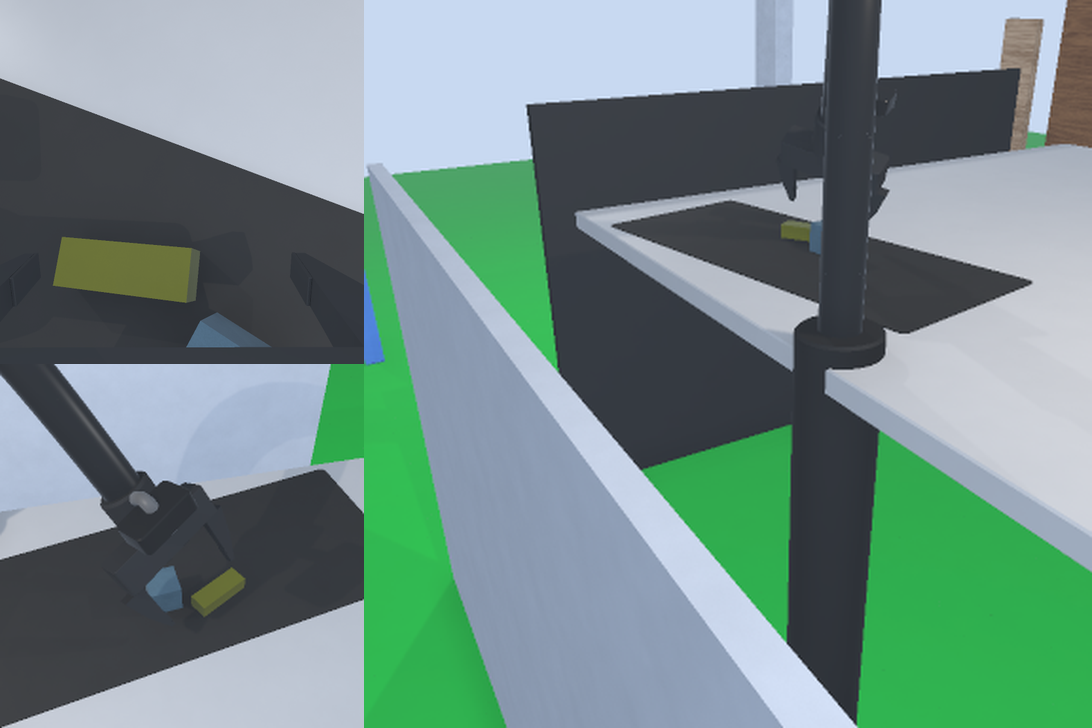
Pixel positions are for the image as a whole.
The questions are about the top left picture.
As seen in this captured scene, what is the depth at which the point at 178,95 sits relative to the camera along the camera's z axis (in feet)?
0.707

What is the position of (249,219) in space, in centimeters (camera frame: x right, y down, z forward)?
(3.5, 2.0, 18.3)

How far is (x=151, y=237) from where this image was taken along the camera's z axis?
19.5 cm

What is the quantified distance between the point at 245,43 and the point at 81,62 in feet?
0.361

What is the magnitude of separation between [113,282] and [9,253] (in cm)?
8.2

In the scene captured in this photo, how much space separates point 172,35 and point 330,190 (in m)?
0.137

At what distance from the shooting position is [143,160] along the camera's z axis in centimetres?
20.8

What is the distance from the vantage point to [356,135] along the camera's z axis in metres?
0.182

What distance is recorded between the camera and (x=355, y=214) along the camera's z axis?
171 millimetres

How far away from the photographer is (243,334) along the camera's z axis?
0.158 m

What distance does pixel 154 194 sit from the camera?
0.659ft

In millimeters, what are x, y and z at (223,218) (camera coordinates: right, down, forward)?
(22, 19, 187)

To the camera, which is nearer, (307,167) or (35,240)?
(307,167)

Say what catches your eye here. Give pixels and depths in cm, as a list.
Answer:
- block (128, 268): 17.3 cm

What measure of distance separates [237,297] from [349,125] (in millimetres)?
106

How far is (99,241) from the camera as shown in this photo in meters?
0.181
